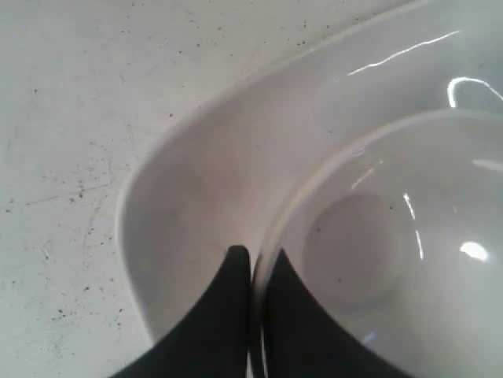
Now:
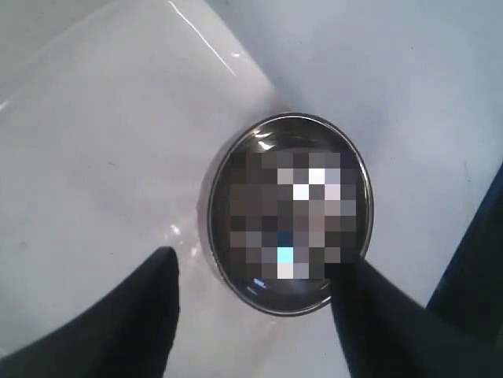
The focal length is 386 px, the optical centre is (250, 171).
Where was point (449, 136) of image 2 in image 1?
out of view
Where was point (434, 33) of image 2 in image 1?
out of view
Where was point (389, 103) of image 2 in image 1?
out of view
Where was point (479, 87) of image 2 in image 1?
out of view
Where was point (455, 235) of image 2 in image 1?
out of view
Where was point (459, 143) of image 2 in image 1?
out of view
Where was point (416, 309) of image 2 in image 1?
on the gripper
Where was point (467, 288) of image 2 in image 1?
out of view
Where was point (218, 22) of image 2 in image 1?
out of view
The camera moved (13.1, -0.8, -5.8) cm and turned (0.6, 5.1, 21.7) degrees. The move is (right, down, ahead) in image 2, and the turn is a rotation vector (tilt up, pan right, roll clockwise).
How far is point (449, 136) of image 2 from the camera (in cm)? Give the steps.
Same point in image 1: out of view, so can't triangulate
Depth ~ 36.8 cm
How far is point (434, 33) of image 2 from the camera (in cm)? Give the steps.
Same point in image 1: out of view, so can't triangulate
Depth ~ 37.1 cm
